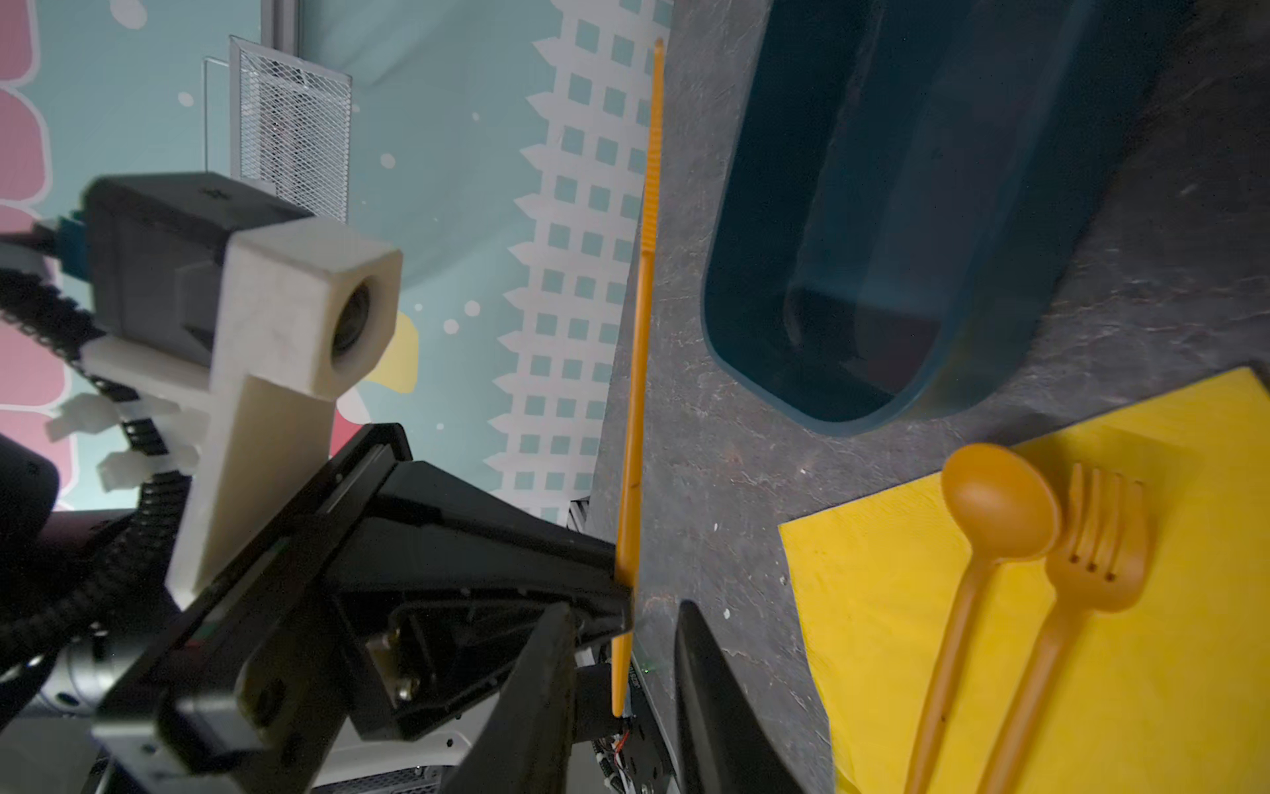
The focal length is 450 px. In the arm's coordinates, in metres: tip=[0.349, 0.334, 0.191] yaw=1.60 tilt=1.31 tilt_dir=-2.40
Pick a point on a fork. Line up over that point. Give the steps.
Fork: pixel (1095, 564)
Spot straight below the gripper: (1070, 599)
Gap right in the picture ≈ 0.009 m
Gap up in the picture ≈ 0.011 m
Picture right, in the arm's axes = (cos(yaw), sin(yaw)) = (cos(1.60), sin(1.60)) = (-0.029, 1.000)
Picture up, in the arm's axes = (-sin(yaw), cos(yaw)) = (-1.000, -0.029)
Move = gap right × picture right + gap up × picture up = 0.009 × (-0.029, 1.000) + 0.011 × (-1.000, -0.029) = (-0.011, 0.009) m
Goal = tip + move = (0.349, 0.334) + (-0.011, 0.009) = (0.338, 0.343) m
Length of the move = √((-0.011)² + 0.009²) = 0.014 m
Lined up before moving (within 0.02 m)? 0.014 < 0.02, so yes
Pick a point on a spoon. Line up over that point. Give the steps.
Spoon: pixel (999, 497)
Spot straight below the gripper: (1070, 599)
Gap right in the picture ≈ -0.007 m
Gap up in the picture ≈ 0.032 m
Picture right, in the arm's axes = (cos(yaw), sin(yaw)) = (cos(1.60), sin(1.60)) = (-0.029, 1.000)
Picture up, in the arm's axes = (-sin(yaw), cos(yaw)) = (-1.000, -0.029)
Move = gap right × picture right + gap up × picture up = -0.007 × (-0.029, 1.000) + 0.032 × (-1.000, -0.029) = (-0.032, -0.008) m
Goal = tip + move = (0.349, 0.334) + (-0.032, -0.008) = (0.317, 0.326) m
Length of the move = √((-0.032)² + (-0.008)²) = 0.033 m
Lined up before moving (within 0.02 m)? 0.033 ≥ 0.02, so no
